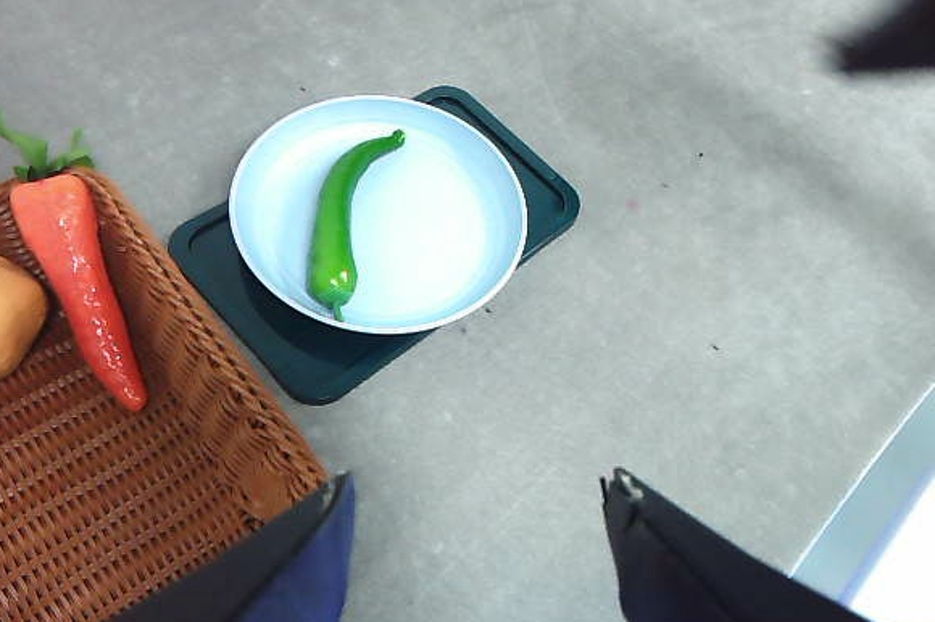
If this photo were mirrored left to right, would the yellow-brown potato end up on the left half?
no
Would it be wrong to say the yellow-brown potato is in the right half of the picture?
yes
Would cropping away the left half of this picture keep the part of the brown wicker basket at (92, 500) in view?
no
